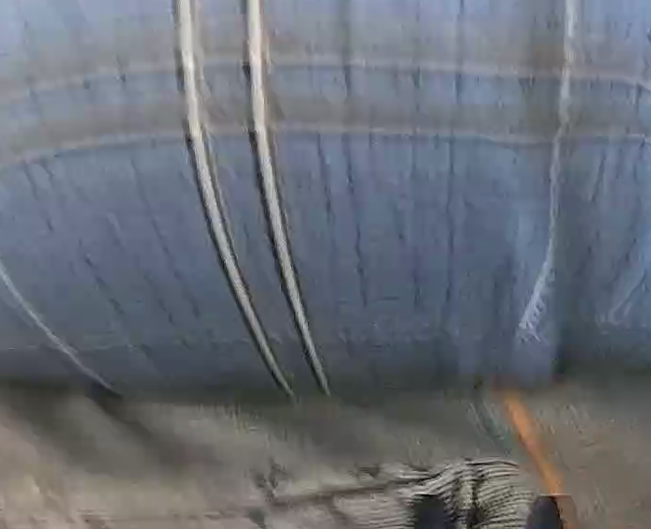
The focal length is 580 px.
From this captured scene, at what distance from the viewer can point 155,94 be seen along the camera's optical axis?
5.29 inches

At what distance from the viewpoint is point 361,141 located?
14.2cm

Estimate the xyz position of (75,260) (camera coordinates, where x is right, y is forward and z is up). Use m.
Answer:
(-0.074, 0.159, 0.003)

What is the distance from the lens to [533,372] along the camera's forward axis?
0.597 feet

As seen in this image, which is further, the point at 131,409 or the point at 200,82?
the point at 131,409

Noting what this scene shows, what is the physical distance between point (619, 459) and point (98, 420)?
17.7 cm

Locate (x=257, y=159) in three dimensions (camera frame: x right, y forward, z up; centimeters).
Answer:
(-1.8, 14.4, 2.6)

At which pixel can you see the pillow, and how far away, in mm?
[381, 75], 132 mm

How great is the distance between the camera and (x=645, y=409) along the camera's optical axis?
17.5 centimetres

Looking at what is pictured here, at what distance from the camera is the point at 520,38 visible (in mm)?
124

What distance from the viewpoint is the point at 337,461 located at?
17.1cm

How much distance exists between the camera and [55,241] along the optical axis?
15.6cm

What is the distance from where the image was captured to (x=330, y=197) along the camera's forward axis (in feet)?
0.493

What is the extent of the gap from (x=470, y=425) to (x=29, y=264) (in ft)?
0.488

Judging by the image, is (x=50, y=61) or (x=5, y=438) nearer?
(x=50, y=61)

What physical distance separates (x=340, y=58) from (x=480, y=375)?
0.111m

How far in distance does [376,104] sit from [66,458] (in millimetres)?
146
